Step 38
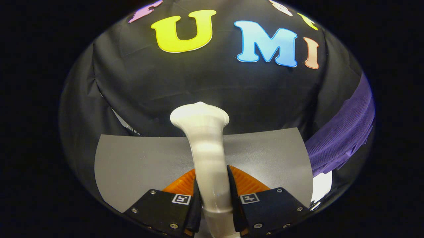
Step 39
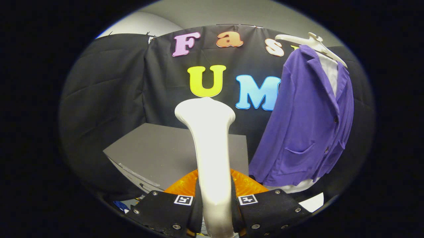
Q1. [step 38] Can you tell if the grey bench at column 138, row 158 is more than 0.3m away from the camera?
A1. no

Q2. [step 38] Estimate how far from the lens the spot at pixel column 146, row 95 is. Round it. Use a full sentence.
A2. From the lens, the spot at pixel column 146, row 95 is about 0.52m away.

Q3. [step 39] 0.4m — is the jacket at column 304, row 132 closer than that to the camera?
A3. yes

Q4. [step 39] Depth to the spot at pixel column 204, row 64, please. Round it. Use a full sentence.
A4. In camera coordinates, the spot at pixel column 204, row 64 has a depth of 0.74m.

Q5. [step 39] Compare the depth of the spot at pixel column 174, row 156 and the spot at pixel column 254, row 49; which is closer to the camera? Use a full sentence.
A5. Comparing the spot at pixel column 174, row 156 with the spot at pixel column 254, row 49, the nearer to the camera is the spot at pixel column 174, row 156.

